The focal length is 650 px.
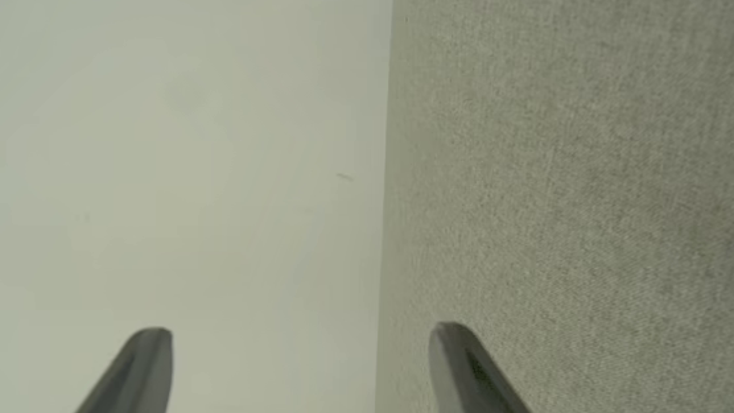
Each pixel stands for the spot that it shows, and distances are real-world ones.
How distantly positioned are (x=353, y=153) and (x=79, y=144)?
0.725 feet

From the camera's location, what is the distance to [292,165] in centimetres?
55.3

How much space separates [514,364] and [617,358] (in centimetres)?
6.2

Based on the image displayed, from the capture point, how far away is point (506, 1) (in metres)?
0.259

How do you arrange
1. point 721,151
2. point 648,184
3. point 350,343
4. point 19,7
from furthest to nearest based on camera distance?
point 350,343 > point 19,7 > point 648,184 > point 721,151

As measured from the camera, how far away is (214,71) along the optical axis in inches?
20.92

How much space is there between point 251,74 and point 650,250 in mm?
413

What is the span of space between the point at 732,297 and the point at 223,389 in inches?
19.84

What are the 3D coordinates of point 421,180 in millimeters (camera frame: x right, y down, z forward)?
(29, -14, 365)

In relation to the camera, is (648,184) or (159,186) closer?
(648,184)

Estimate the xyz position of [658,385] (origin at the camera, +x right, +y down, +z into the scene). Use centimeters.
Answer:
(7.8, 4.8, 17.2)

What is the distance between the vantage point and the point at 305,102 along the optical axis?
546 millimetres

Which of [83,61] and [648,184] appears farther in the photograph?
[83,61]

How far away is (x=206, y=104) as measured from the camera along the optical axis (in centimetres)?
53.4

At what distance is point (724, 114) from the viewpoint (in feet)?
0.506

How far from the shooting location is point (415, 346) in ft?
1.243

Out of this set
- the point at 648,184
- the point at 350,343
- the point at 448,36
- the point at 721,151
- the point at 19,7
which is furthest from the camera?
the point at 350,343

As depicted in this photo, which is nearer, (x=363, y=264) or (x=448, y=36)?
(x=448, y=36)

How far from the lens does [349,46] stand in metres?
0.545

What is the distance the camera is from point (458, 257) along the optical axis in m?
0.305

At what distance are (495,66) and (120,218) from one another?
375mm

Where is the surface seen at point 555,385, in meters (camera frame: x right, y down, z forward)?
(0.064, 0.061, 0.218)

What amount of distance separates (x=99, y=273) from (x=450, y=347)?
0.504 metres
